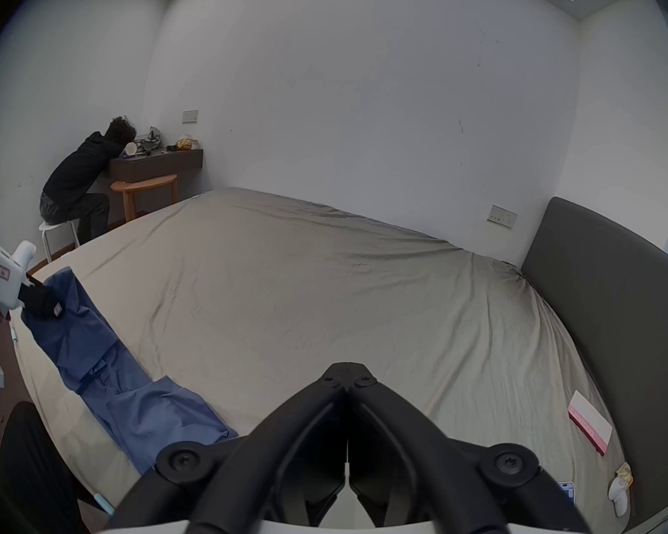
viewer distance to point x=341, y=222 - 119.0 cm
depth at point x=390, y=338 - 55.1 cm
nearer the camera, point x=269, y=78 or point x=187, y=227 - Point x=187, y=227
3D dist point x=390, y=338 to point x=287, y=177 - 116.4 cm
